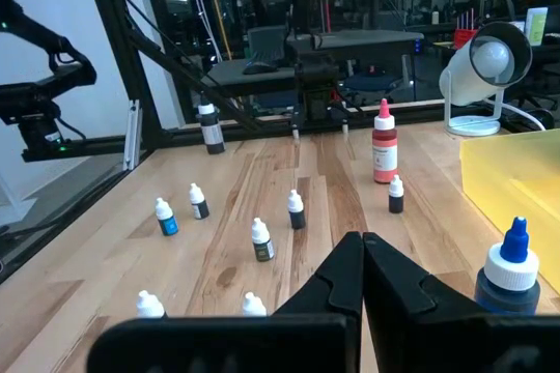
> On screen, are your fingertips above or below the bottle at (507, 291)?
Above
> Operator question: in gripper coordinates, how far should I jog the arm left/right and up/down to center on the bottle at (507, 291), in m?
Right 0.089 m and down 0.064 m
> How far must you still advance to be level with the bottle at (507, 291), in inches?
Roughly 2.3 in
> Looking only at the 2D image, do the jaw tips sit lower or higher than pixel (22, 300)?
Higher
